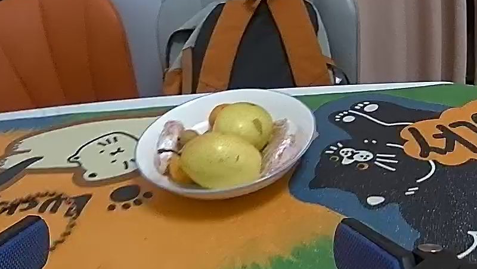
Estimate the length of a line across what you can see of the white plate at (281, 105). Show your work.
True size ≈ 20.6 cm
Opposite edges: (136, 157), (314, 132)
Apparent size = sqrt((314 - 136)^2 + (157 - 132)^2) = 180 px
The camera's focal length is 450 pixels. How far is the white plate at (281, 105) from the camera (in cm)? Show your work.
Depth = focal length * true size / apparent size = 450 * 20.6 / 180 = 51.5 cm
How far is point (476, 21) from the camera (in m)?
1.450
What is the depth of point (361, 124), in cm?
53.4
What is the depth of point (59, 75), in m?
1.309
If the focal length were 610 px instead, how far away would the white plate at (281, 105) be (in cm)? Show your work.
Depth = focal length * true size / apparent size = 610 * 20.6 / 180 = 69.8 cm
